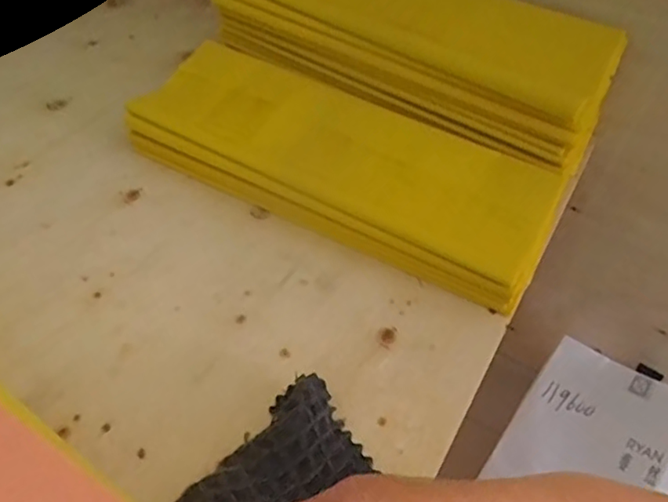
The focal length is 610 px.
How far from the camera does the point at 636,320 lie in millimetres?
760

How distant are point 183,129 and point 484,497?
409mm

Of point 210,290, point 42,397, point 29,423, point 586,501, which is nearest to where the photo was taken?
point 586,501

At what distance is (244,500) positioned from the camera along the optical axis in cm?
34.6

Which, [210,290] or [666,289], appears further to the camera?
[666,289]

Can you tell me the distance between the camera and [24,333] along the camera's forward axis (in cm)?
43.0

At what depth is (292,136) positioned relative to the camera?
1.682 feet

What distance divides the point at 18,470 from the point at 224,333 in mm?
185

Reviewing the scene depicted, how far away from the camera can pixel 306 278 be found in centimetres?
47.9

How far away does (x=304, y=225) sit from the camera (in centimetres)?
51.0

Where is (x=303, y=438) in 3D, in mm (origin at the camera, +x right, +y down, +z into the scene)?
(-18, 115, 372)

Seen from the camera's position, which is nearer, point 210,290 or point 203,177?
point 210,290

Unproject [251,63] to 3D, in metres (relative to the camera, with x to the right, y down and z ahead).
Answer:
(-0.079, -0.178, 0.580)

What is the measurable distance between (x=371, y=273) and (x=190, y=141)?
0.632 ft

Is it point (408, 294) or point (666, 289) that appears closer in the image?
point (408, 294)

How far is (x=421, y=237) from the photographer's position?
0.470 m

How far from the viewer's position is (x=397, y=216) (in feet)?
1.562

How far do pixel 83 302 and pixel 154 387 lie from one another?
9.4 centimetres

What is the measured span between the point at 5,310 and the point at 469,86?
0.405 metres

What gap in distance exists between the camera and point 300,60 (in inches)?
23.24

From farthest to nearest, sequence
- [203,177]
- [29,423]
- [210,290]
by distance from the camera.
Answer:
[203,177], [210,290], [29,423]

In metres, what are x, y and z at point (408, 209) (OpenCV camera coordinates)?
(0.058, -0.032, 0.479)

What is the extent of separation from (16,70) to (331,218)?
0.399 metres
